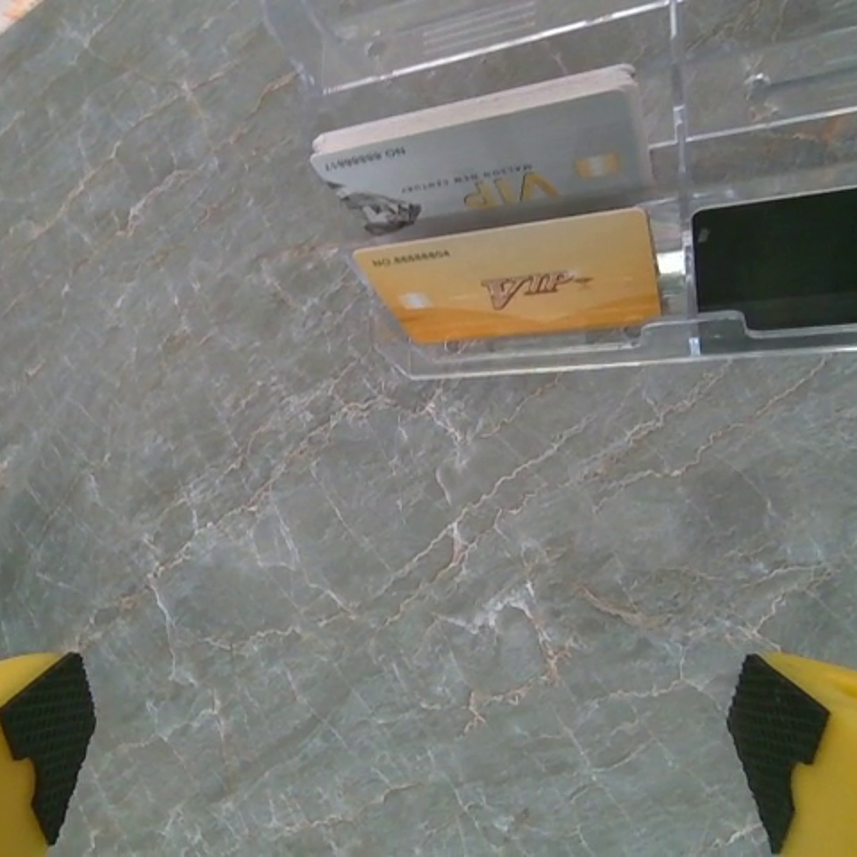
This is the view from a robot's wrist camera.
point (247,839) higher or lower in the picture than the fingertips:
lower
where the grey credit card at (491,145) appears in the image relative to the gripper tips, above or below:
above
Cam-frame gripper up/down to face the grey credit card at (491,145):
up
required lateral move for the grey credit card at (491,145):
right
